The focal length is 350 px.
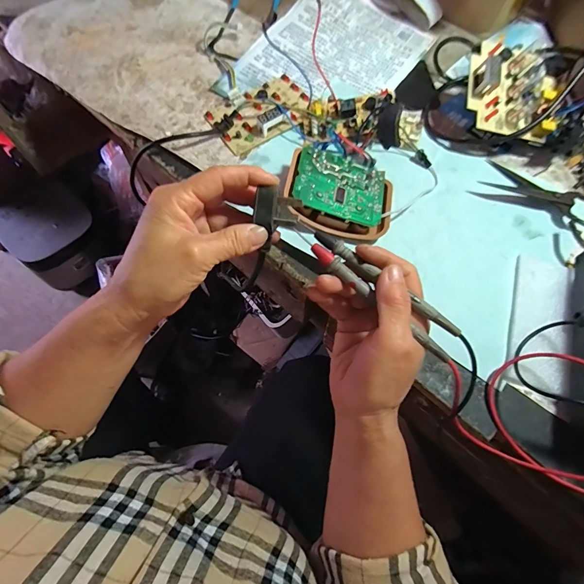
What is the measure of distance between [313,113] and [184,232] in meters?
0.276

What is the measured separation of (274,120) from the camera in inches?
16.78

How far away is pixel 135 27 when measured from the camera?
53.9cm

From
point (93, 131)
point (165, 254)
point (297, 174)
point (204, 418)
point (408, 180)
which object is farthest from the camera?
point (204, 418)

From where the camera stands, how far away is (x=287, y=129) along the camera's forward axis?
44.5 cm

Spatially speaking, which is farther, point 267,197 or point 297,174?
point 297,174

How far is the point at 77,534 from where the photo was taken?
22.6 cm

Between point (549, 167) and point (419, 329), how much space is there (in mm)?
323

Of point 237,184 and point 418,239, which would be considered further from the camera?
point 418,239

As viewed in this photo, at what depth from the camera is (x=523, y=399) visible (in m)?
0.314

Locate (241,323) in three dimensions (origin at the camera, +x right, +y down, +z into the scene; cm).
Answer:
(-14.2, 8.9, 98.8)

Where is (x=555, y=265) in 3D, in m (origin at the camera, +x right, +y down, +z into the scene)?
(0.269, -0.027, 0.363)

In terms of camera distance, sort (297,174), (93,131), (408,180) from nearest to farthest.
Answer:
(297,174) < (408,180) < (93,131)

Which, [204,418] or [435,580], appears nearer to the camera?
[435,580]

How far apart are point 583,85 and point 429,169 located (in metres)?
0.200

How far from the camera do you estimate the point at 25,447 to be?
26.2 centimetres

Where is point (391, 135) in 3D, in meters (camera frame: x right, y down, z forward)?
(0.109, -0.170, 0.386)

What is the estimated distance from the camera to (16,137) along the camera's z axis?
57.9cm

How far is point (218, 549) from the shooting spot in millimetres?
270

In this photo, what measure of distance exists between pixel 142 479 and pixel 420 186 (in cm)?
41.3

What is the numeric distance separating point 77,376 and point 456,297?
1.104 ft

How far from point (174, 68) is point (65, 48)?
0.531 feet

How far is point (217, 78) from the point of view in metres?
0.492
